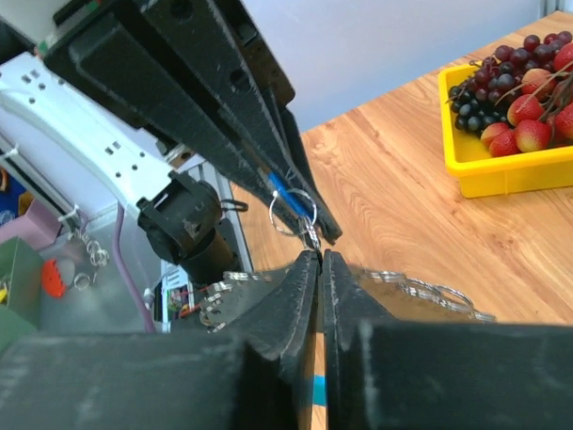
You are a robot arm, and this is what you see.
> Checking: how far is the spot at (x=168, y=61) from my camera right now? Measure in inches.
6.1in from the camera.
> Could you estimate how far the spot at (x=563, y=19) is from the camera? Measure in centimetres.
Around 70.6cm.
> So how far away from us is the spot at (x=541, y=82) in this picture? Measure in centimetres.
Maybe 45.4cm.
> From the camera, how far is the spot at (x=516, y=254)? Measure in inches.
Its depth is about 16.0in.
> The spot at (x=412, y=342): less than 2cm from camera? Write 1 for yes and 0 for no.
0
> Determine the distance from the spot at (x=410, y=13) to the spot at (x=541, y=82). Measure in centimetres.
34.2cm or so.
